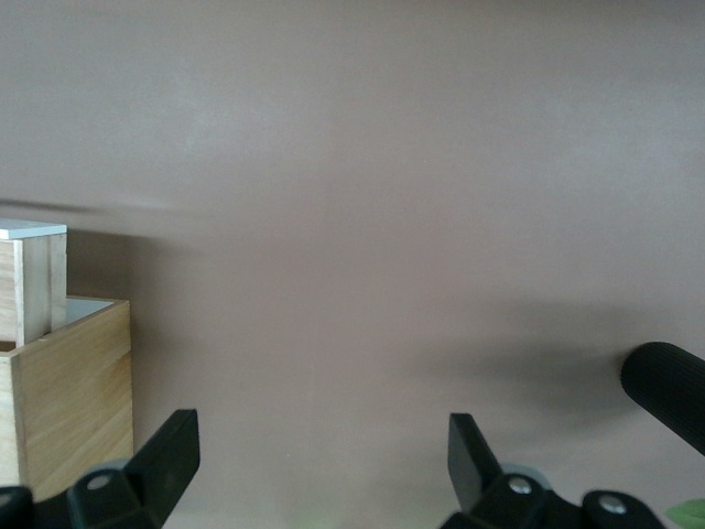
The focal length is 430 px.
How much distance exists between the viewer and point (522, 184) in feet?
1.814

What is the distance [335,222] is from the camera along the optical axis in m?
0.568

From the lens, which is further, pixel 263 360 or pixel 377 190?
pixel 263 360

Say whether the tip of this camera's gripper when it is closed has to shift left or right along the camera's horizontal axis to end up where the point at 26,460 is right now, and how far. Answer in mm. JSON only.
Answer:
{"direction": "left", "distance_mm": 317}

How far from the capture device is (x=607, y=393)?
0.605m

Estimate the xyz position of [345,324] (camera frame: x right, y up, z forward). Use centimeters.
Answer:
(-1.4, -8.1, 59.5)

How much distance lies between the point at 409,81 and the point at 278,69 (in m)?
0.165

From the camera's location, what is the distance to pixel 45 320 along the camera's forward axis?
1.479 feet

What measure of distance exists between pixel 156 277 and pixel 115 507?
21.08 inches

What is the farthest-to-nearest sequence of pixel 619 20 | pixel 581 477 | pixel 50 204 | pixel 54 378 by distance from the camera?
pixel 581 477 → pixel 50 204 → pixel 619 20 → pixel 54 378

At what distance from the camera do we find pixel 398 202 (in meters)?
0.561

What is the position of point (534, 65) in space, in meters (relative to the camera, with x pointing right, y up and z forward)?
(0.223, 0.249, 0.525)

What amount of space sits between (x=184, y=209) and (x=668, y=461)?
78.1 cm

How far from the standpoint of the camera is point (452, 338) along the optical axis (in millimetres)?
596

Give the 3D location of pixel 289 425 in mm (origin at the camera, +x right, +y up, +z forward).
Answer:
(-98, -236, 628)

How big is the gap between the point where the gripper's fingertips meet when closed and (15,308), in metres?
0.409

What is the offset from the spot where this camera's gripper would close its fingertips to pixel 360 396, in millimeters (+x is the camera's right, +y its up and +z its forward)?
(19, -128, 452)

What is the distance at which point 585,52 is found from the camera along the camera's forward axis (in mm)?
521

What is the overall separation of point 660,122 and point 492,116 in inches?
8.36

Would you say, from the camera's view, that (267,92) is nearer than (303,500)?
Yes

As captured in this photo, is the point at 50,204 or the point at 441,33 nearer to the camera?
the point at 441,33

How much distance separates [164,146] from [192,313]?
0.228 m

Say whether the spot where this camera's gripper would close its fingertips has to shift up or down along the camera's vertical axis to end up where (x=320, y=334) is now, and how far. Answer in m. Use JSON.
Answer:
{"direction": "down", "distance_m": 0.036}

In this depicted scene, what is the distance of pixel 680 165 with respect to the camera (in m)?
0.544

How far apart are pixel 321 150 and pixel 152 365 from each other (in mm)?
390

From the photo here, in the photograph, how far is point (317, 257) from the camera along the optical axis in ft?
1.895

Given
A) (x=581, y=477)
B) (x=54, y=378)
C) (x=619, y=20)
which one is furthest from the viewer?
(x=581, y=477)
